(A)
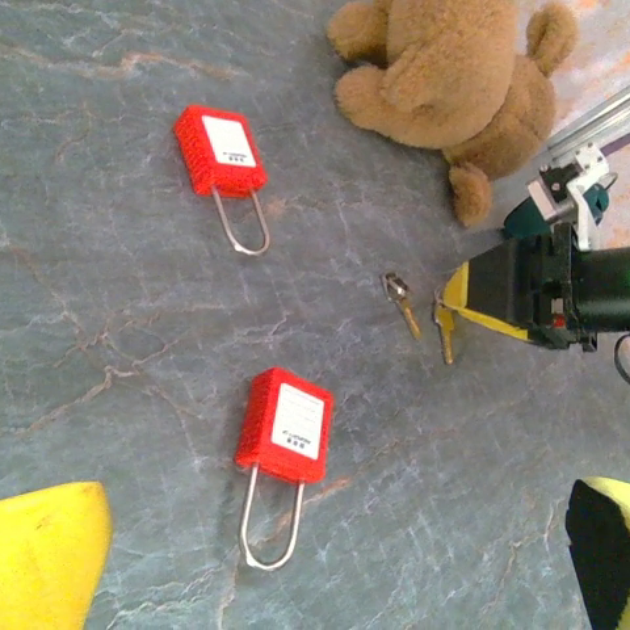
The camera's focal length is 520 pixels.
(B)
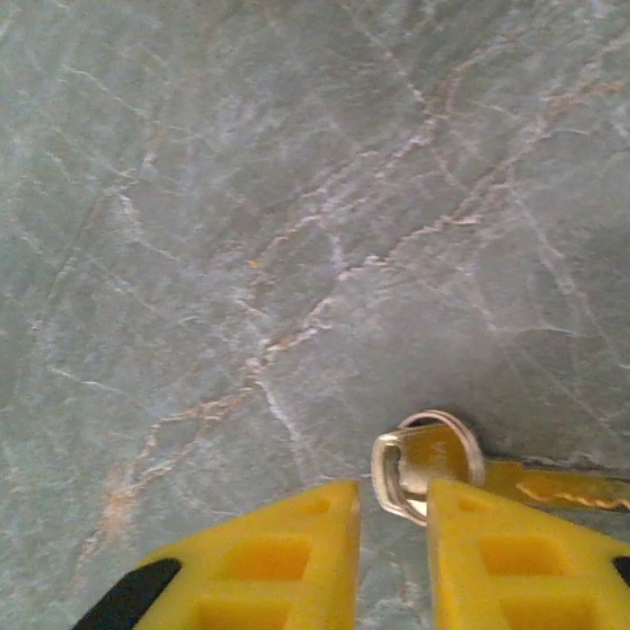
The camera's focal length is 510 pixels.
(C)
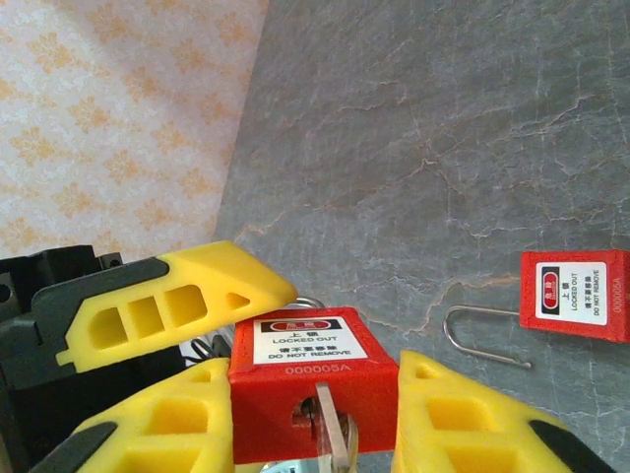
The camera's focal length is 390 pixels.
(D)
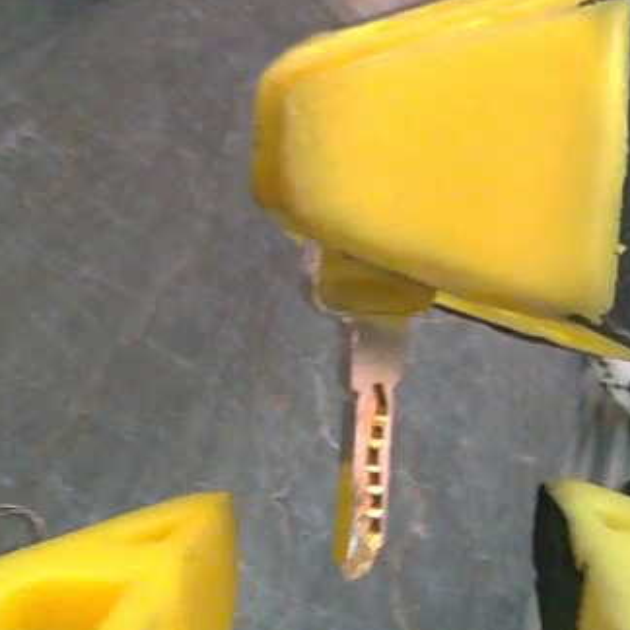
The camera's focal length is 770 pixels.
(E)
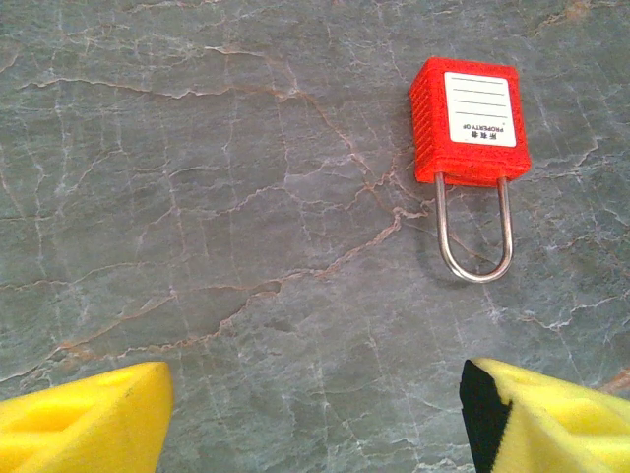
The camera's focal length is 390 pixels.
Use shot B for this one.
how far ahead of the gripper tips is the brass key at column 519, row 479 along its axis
0.6 cm
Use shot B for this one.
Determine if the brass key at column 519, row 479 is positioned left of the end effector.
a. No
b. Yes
a. No
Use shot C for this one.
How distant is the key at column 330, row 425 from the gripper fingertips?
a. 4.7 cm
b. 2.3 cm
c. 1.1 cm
b. 2.3 cm
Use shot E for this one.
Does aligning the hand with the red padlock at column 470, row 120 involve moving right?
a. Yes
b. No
a. Yes
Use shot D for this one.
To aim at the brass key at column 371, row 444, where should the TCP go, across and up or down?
0.2 cm left, 1.0 cm up
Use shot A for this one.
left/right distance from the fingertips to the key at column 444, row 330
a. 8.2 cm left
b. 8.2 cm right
b. 8.2 cm right
